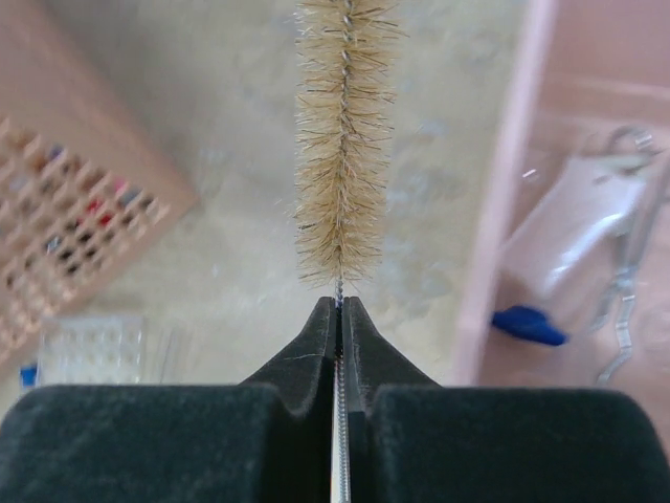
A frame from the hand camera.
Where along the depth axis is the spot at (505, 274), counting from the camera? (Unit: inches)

13.6 in.

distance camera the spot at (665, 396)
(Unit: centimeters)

31.9 cm.

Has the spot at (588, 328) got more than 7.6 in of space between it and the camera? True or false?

True.

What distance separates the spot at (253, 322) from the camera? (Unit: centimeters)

39.0 cm.

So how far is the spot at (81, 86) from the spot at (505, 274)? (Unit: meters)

0.357 m.

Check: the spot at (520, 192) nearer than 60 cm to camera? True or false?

True.

